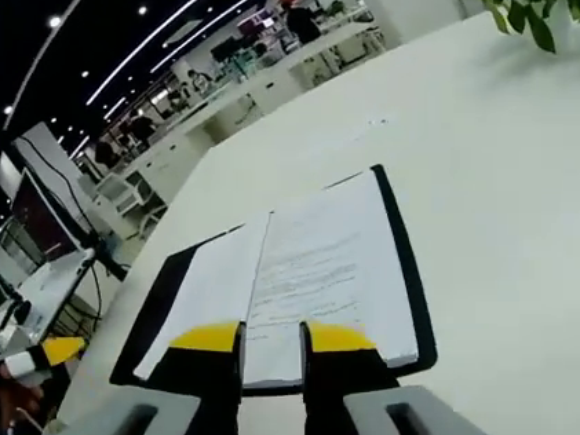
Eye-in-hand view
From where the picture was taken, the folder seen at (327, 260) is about 13.4 in away.
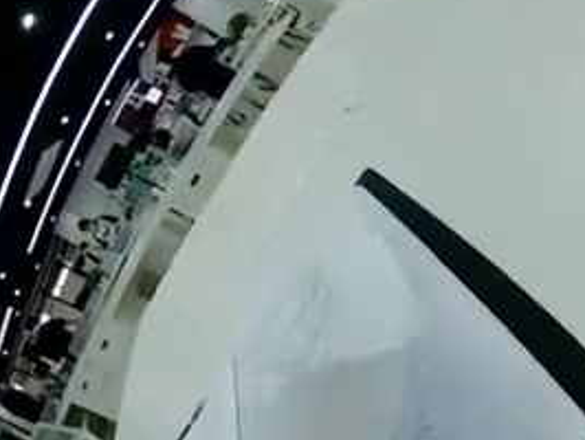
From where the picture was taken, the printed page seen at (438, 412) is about 6.5 in away.
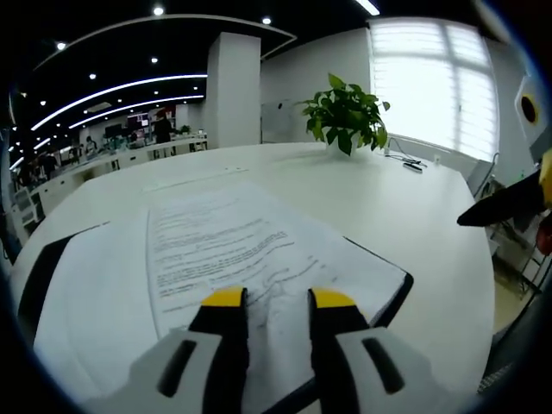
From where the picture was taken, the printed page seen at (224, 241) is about 6.8 in away.
